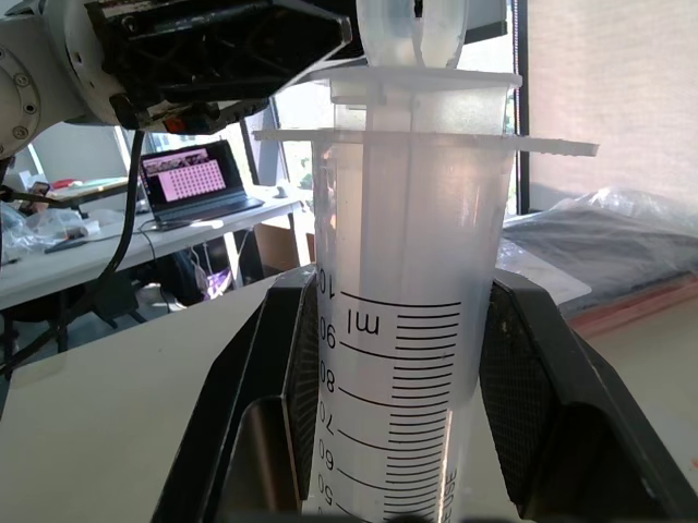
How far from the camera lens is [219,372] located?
0.214 ft

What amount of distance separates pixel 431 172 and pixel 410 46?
0.078ft

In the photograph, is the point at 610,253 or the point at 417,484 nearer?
the point at 417,484

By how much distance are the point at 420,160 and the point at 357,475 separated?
2.61 inches

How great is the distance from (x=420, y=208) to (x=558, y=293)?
0.401 m

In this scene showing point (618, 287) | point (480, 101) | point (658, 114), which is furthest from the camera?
point (658, 114)

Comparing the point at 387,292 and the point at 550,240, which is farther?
the point at 550,240

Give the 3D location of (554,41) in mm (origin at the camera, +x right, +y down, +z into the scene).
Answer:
(412, -430, 836)

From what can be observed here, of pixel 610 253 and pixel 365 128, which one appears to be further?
pixel 610 253

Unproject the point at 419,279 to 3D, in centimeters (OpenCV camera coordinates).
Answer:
(1.3, 0.3, 7.4)

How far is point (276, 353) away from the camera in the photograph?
2.64 inches

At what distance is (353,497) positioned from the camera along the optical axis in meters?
0.093

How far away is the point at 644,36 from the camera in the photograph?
0.702 metres

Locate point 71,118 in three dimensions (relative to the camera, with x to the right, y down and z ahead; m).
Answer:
(-0.128, -0.068, 0.201)

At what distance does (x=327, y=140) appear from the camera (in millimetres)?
74

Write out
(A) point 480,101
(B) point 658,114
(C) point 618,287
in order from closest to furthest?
(A) point 480,101
(C) point 618,287
(B) point 658,114

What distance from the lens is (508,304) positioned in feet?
0.252

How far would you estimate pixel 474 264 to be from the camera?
0.076 meters

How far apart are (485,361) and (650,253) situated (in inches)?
18.18

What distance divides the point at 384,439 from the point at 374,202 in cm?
4.8

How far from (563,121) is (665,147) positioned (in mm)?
193

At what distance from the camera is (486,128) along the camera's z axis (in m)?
0.072

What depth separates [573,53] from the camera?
813mm
